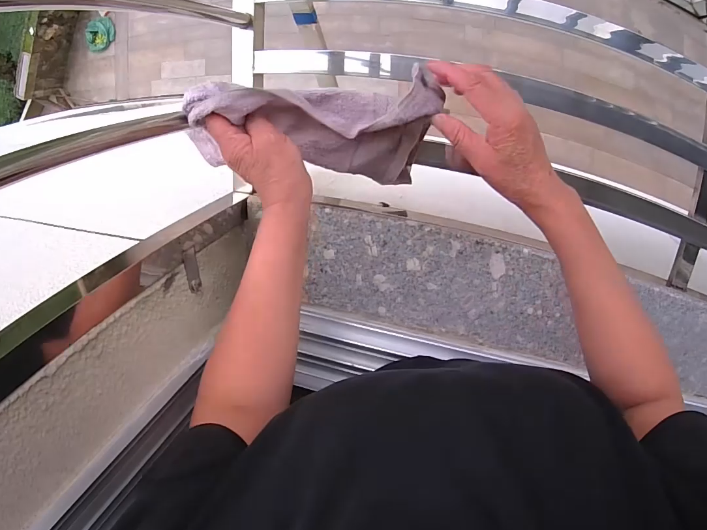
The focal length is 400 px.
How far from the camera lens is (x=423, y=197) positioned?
675 millimetres

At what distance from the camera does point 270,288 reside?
34.5cm

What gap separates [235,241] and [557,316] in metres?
0.402

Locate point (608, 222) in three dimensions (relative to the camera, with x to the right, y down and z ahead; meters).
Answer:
(0.427, -0.078, 0.567)

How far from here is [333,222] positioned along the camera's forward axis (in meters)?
0.475

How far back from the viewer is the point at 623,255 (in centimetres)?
59.2

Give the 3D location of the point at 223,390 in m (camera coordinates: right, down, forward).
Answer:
(-0.110, 0.108, 0.321)

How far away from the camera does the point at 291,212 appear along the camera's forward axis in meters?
0.355

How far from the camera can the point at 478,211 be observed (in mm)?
635

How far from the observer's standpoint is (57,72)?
6434 mm

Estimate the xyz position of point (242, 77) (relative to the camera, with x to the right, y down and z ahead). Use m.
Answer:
(-0.125, -0.232, 0.442)

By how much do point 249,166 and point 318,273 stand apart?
195mm

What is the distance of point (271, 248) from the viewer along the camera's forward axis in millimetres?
348

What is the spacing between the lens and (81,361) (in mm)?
252
